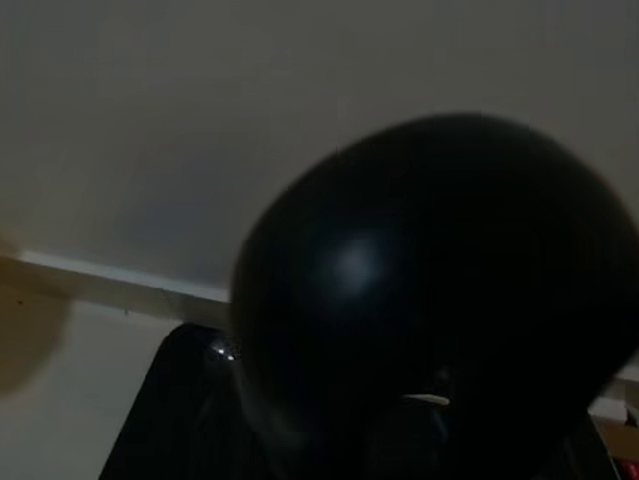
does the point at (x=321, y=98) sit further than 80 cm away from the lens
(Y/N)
N
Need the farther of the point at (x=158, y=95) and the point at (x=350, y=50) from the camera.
point at (x=158, y=95)
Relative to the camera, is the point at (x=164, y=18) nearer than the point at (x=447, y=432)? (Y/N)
N
